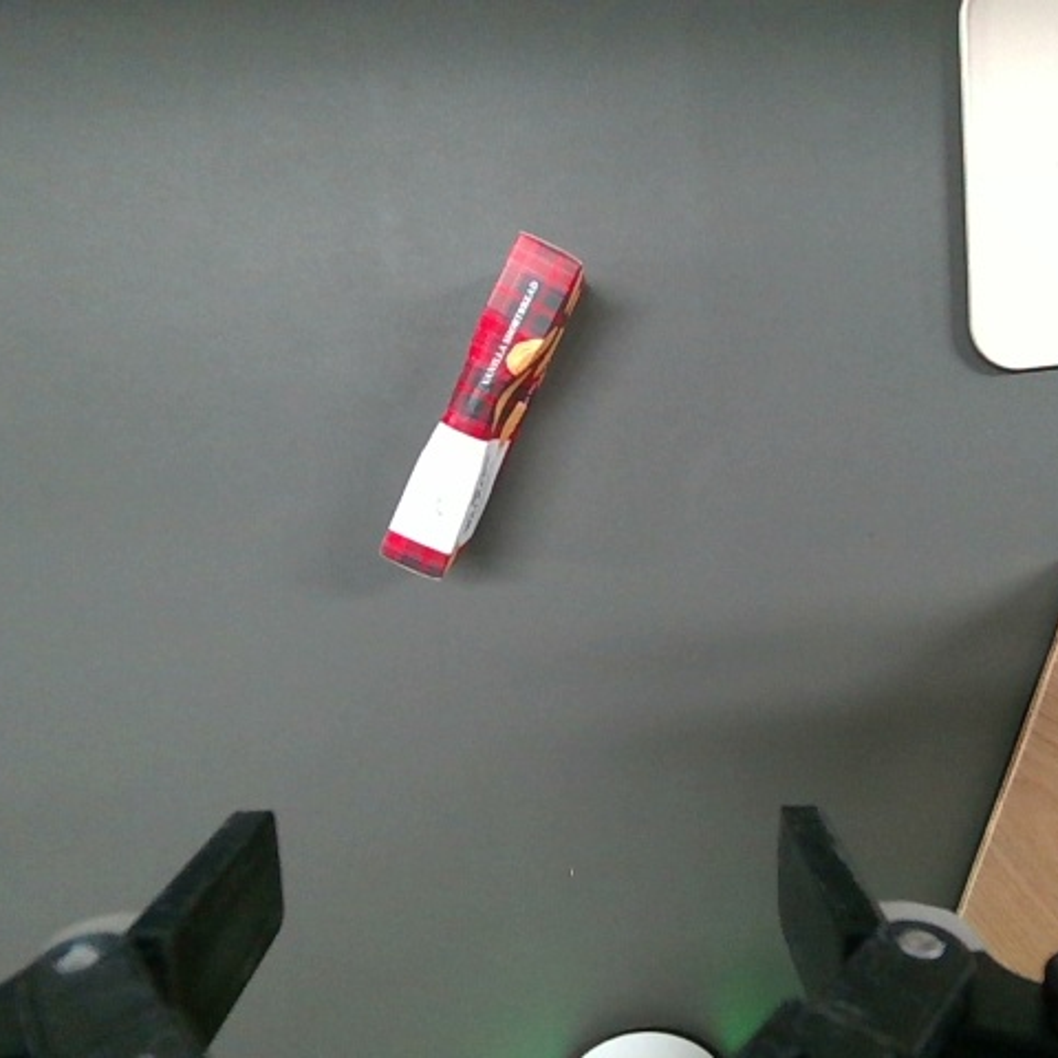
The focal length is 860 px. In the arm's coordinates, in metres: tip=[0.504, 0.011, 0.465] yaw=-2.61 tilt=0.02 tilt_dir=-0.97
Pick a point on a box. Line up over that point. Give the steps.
Box: pixel (486, 406)
Spot straight below the gripper: (566, 523)
Offset right in the image: about -0.043 m
Offset up in the image: about 0.082 m
Image right, in the arm's axes = (cos(yaw), sin(yaw)) = (cos(-2.61), sin(-2.61)) = (-0.862, -0.507)
Image up, in the arm's axes = (-sin(yaw), cos(yaw)) = (0.507, -0.862)
Move = offset right * image right + offset up * image up = -0.043 * (-0.862, -0.507) + 0.082 * (0.507, -0.862) = (0.079, -0.049) m
Goal = tip + move = (0.504, 0.011) + (0.079, -0.049) = (0.583, -0.038) m
Length of the move = sqrt(0.079^2 + (-0.049)^2) = 0.093 m
Already lined up (within 0.02 m)? 0.093 >= 0.02, so no
